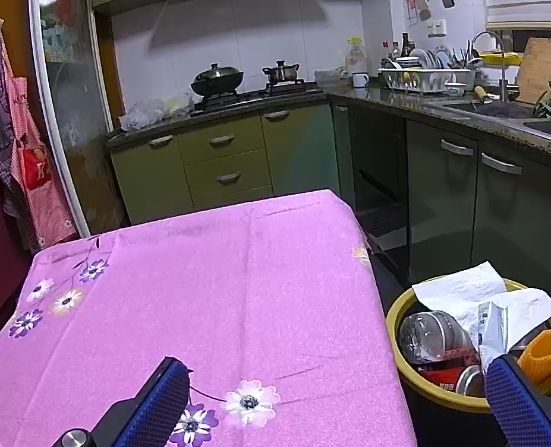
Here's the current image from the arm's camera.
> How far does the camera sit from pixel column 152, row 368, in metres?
approx. 0.347 m
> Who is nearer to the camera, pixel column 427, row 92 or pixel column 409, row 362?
pixel column 409, row 362
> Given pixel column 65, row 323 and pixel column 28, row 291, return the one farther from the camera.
pixel column 28, row 291
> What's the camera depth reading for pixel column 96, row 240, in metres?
approx. 0.652 m
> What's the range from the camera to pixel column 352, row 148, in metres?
approx. 1.771 m
